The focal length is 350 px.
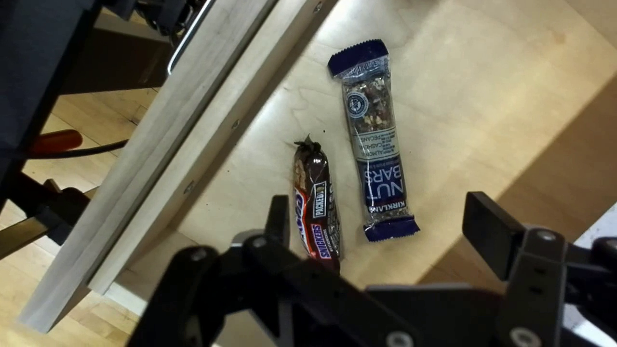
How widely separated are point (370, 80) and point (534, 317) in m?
0.225

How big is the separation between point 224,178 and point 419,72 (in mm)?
186

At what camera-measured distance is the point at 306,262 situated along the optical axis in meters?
0.099

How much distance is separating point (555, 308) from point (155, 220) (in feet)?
0.717

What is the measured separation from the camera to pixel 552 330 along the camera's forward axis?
7.2cm

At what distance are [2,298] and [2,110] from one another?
1.381 meters

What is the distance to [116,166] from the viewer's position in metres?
0.206

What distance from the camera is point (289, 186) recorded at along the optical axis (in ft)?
1.020

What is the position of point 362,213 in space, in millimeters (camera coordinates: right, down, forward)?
(45, 35, 314)

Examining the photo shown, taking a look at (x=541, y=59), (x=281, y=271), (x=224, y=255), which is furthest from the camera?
(x=541, y=59)

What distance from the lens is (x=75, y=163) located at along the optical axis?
3.493 ft

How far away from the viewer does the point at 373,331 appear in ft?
0.239

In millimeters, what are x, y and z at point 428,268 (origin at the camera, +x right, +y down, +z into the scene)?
(108, 87, 324)

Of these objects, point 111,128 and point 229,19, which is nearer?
point 229,19

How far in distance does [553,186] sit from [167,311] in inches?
12.77

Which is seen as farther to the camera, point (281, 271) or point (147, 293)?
point (147, 293)

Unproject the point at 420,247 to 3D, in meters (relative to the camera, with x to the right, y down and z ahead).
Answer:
(0.099, 0.067, 0.320)

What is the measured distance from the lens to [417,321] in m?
0.085

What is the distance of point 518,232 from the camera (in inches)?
4.96

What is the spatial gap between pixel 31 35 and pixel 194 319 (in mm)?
229

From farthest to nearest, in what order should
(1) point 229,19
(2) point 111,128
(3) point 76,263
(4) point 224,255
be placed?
(2) point 111,128, (3) point 76,263, (1) point 229,19, (4) point 224,255

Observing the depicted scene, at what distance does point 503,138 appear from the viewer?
295 millimetres

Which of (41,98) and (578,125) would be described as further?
(578,125)
